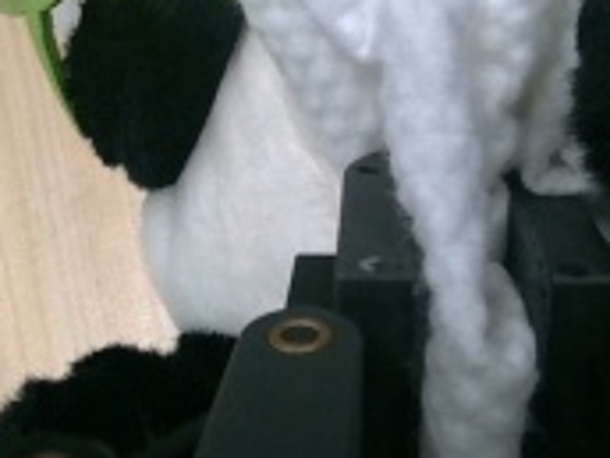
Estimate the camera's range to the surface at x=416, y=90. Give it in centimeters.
Roughly 8.2 centimeters.

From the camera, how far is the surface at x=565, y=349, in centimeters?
I'd say 7.5 centimeters.

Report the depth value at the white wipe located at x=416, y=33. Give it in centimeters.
8.1 centimeters.

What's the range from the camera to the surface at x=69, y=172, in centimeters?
21.6 centimeters.

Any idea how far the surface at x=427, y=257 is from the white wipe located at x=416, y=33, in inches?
Somewhere around 0.9 inches.

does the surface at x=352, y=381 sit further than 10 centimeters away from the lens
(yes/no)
No

